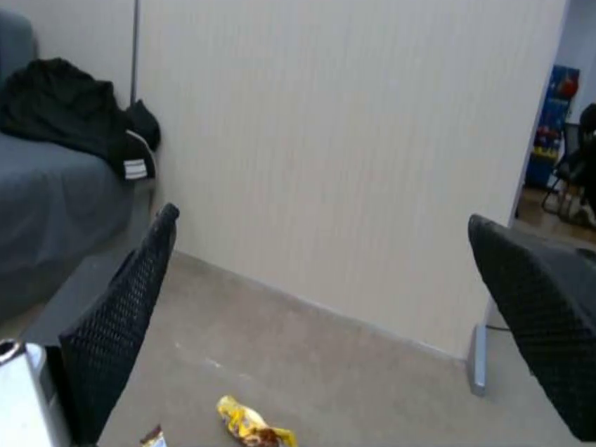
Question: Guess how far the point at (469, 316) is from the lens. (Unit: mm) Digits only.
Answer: 1089

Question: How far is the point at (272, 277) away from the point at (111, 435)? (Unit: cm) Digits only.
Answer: 67.6

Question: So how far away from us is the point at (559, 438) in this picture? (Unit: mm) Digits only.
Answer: 888

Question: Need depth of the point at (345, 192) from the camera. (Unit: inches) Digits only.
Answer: 44.6

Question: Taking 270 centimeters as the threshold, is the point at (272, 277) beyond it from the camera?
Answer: No.

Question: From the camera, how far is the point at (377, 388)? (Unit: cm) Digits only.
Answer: 91.6

